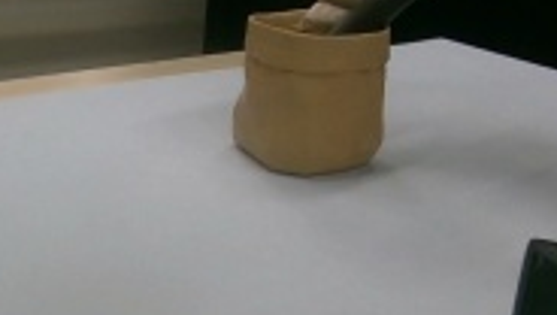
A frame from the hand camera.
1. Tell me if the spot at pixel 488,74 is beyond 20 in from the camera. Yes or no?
Yes.
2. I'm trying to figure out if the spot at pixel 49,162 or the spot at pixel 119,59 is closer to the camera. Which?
The spot at pixel 49,162.
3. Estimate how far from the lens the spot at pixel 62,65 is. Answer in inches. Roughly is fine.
63 in.
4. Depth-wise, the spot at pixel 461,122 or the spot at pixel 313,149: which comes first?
The spot at pixel 313,149.
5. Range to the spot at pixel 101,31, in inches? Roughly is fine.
65 in.
